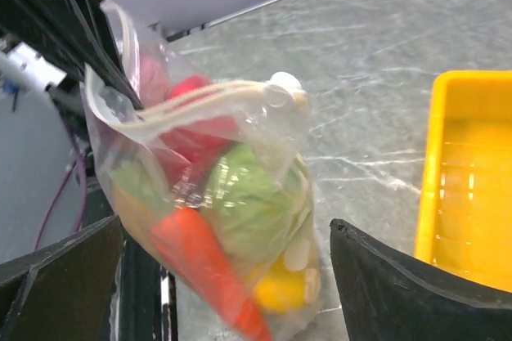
[INFO] approach-axis distance from fingertips to the bag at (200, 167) (cm): 5
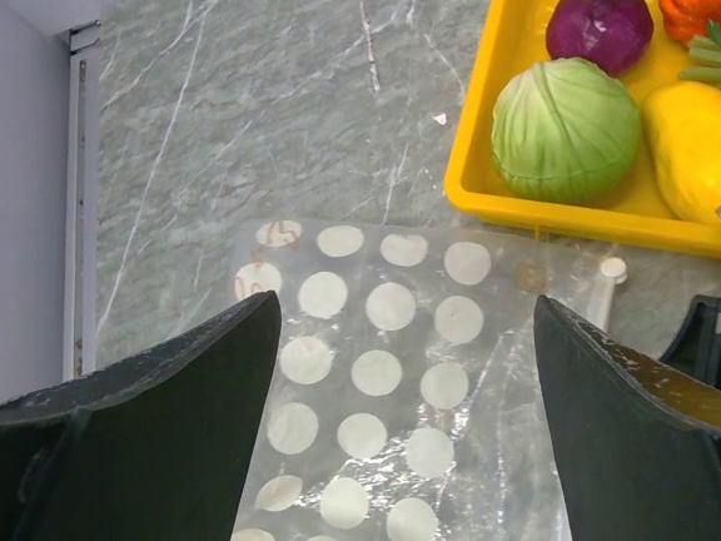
[INFO] approach-axis distance from fingertips to the white slider (cm): 14
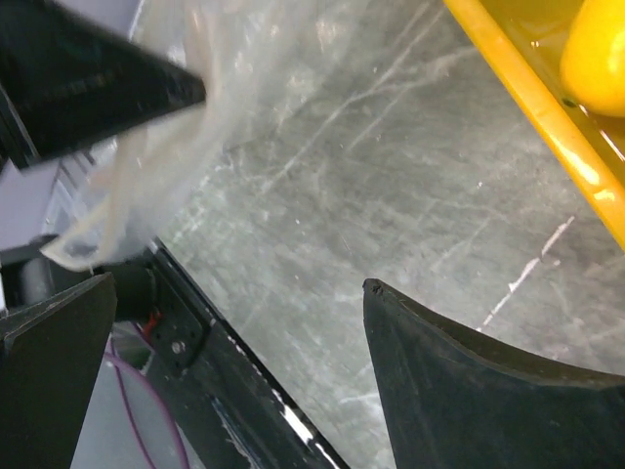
[INFO] approach-axis distance from fingertips to the yellow tray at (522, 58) (cm): 10
